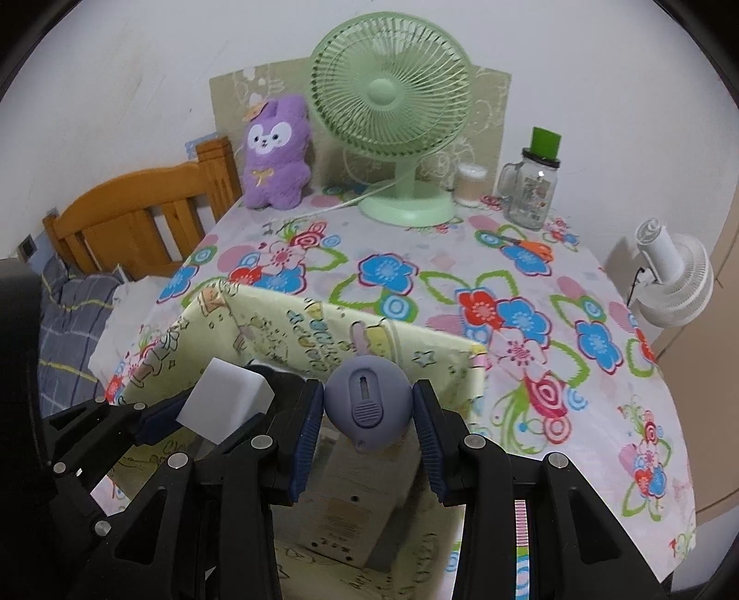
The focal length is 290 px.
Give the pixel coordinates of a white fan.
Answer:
(674, 281)

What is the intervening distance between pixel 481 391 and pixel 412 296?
7.61 inches

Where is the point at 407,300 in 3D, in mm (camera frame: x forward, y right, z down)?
(310, 44, -17)

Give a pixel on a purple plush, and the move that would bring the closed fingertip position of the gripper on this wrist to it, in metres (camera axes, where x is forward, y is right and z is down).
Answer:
[274,153], offset (0.283, -0.160, -0.317)

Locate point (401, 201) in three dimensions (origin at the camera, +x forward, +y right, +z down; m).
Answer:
(0.442, 0.057, -0.191)

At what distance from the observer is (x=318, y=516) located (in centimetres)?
13.3

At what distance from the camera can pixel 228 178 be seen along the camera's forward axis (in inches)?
19.45

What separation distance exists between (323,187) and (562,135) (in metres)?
0.54

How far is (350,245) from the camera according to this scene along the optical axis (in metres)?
0.39

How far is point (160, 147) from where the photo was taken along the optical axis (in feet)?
1.49

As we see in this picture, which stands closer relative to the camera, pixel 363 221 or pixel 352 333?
pixel 352 333

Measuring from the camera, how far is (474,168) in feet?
1.47

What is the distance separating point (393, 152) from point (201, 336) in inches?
12.45

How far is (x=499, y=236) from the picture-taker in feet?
1.35

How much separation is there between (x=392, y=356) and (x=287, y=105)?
49.2cm

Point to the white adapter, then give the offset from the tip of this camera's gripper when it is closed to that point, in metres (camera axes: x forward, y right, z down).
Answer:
[229, 401], offset (0.000, -0.072, 0.008)

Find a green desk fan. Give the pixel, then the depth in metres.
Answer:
(393, 115), 0.273 metres

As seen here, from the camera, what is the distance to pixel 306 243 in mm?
396

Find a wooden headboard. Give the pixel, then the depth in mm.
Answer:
[138,221], 557 mm

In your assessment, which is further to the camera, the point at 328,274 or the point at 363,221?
the point at 363,221

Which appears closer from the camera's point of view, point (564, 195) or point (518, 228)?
point (518, 228)

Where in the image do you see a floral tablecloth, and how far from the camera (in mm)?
(530, 300), 312 mm

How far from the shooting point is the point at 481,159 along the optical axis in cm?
48.4
